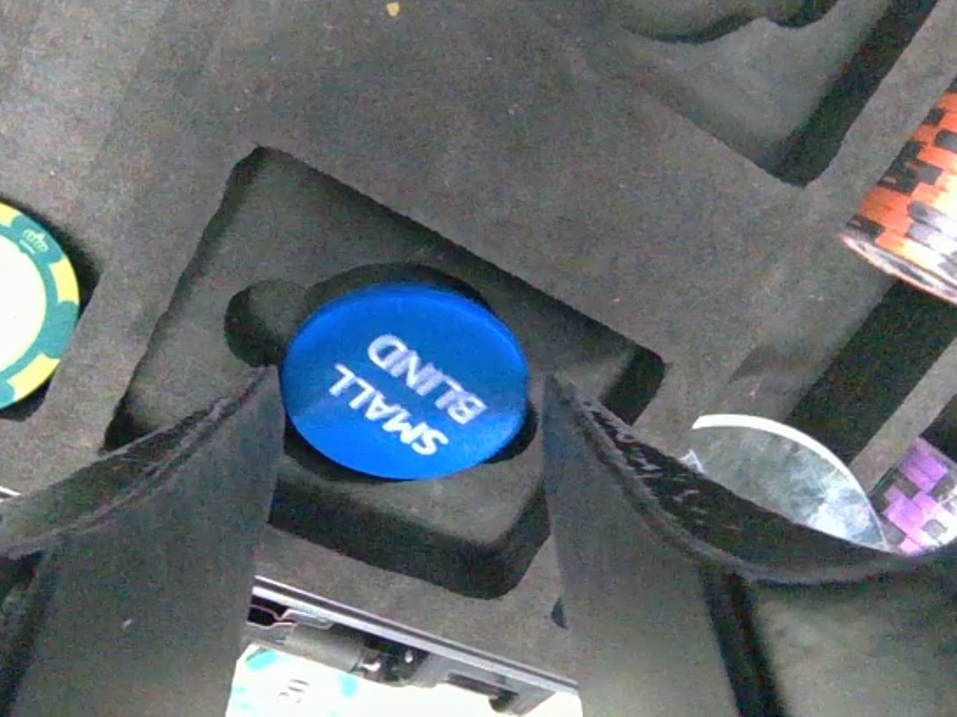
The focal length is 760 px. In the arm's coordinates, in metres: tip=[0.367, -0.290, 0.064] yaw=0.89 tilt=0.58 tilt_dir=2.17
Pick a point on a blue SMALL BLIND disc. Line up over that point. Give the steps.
Blue SMALL BLIND disc: pixel (403, 378)
Spot straight below the gripper: (409, 390)
Gap right in the picture ≈ -0.002 m
Gap up in the picture ≈ 0.005 m
Picture right, in the arm's axes = (cos(yaw), sin(yaw)) = (cos(0.89), sin(0.89)) = (0.629, 0.777)
Picture up, in the arm's axes = (-sin(yaw), cos(yaw)) = (-0.777, 0.629)
Move = gap right * picture right + gap up * picture up = -0.002 * (0.629, 0.777) + 0.005 * (-0.777, 0.629) = (-0.005, 0.002) m
Target = tip + move = (0.367, -0.290) + (-0.005, 0.002) = (0.362, -0.288) m
Distance to move = sqrt((-0.005)^2 + 0.002^2) = 0.005 m
Lined up already (within 0.02 m)? 0.005 < 0.02, so yes
